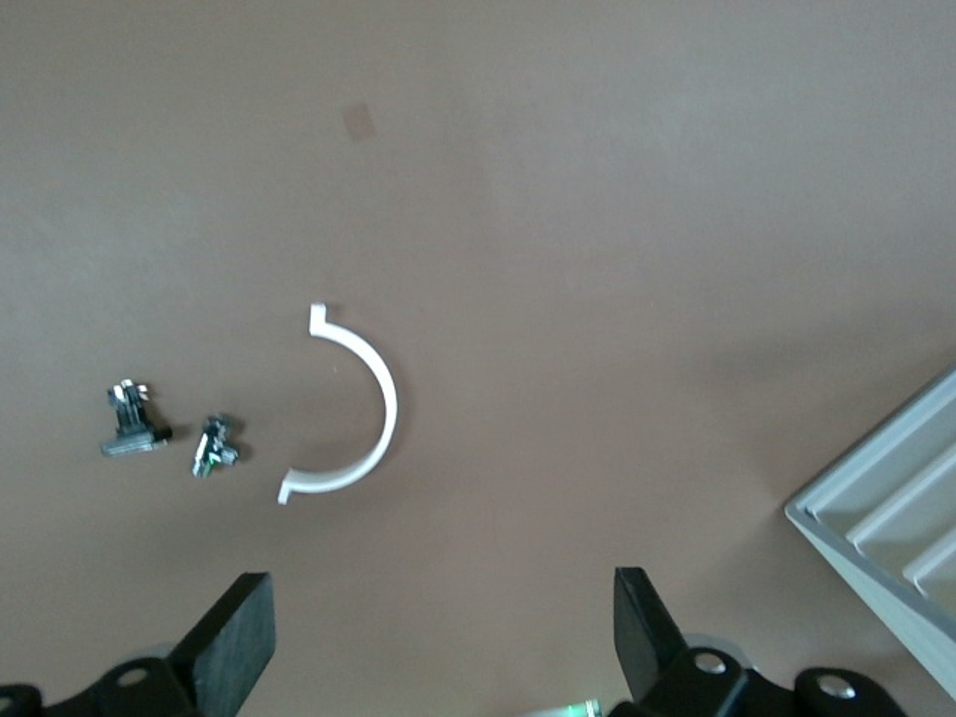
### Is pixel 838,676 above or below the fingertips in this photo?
below

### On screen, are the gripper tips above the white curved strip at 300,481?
no

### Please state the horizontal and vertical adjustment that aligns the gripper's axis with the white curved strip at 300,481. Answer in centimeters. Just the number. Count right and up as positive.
(-16.8, -8.7)

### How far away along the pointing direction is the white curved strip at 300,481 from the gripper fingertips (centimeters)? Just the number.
39.6

